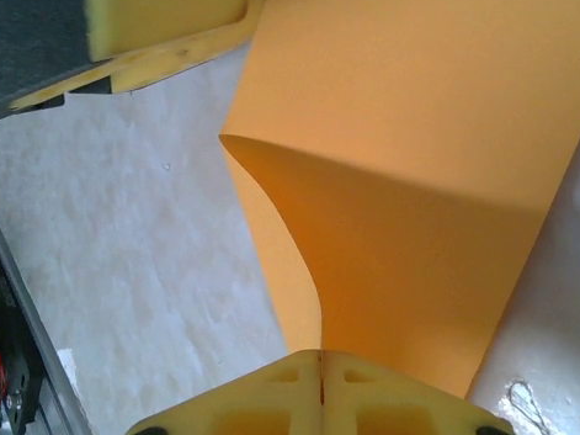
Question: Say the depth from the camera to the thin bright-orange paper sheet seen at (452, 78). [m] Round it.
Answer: 0.12 m

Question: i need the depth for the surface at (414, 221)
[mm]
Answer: 130 mm

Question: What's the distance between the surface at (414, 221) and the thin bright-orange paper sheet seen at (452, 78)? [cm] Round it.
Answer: 4 cm

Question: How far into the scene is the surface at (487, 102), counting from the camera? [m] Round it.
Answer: 0.11 m

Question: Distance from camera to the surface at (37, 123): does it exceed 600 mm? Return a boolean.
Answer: false

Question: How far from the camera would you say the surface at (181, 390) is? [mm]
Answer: 226 mm

